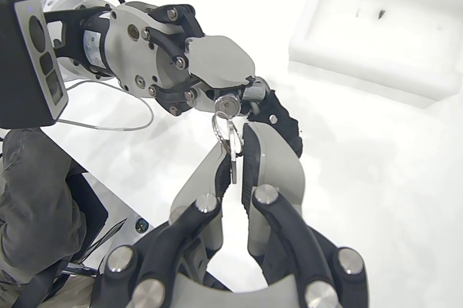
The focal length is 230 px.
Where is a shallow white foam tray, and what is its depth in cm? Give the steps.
Pixel: (408, 50)
Edges: (305, 4), (459, 47)
Span in pixels = sqrt((459 - 305)**2 + (47 - 4)**2) = 160 px
Physical span ~ 25.6 cm
Distance from the camera = focal length * physical span / span in pixels = 230 * 25.6 / 160 = 36.8 cm
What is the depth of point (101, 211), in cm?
67.3
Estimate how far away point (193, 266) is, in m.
0.077
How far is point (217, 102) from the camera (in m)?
0.160
